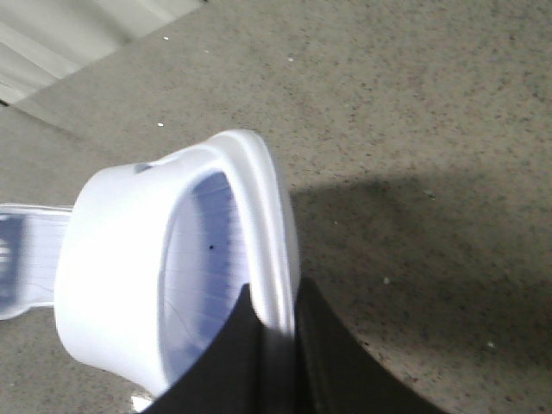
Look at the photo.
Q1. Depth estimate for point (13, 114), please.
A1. Approx. 85.2cm.

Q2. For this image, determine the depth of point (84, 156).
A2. Approx. 58.9cm.

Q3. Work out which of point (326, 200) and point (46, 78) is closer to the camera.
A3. Point (326, 200).

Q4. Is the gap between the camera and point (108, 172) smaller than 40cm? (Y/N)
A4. Y.

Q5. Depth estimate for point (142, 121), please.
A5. Approx. 53.0cm.

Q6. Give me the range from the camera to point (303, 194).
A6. Approx. 33.0cm.

